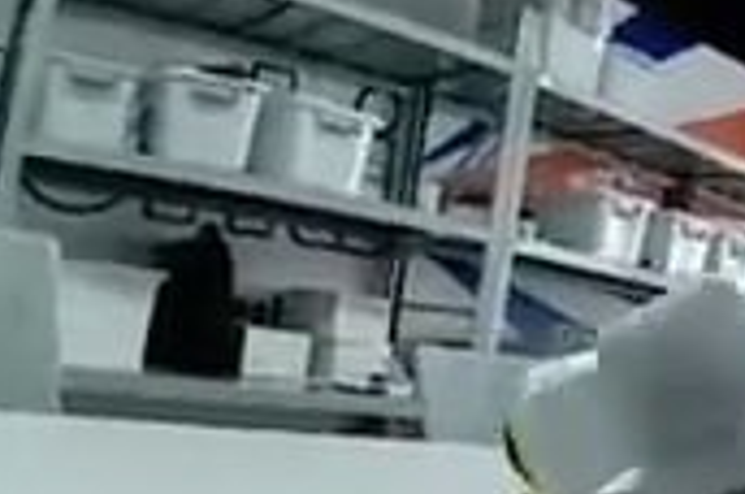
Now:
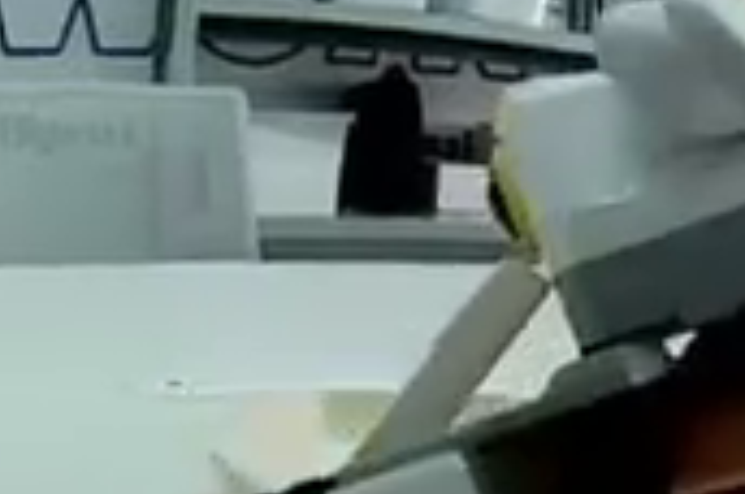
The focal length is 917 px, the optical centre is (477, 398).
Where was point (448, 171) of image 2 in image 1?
[255, 335]
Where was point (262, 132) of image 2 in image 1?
[72, 281]
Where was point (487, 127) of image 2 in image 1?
[298, 301]
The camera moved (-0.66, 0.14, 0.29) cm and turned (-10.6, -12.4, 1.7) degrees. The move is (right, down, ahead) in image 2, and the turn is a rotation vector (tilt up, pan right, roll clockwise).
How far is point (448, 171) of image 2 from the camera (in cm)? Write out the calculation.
Match in image 1: (255, 335)
Lens distortion: small
With the camera's turn undone = (255, 335) rotated by (10.6, 12.4, -1.7) degrees = (450, 168)
Disparity in y = 168 - 171 = -3 px, too small to triangulate
Estimated depth ~ 277.1 cm
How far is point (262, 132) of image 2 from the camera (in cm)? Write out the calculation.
Match in image 1: (72, 281)
Lens distortion: too large to triangulate
Estimated depth ~ 245.9 cm
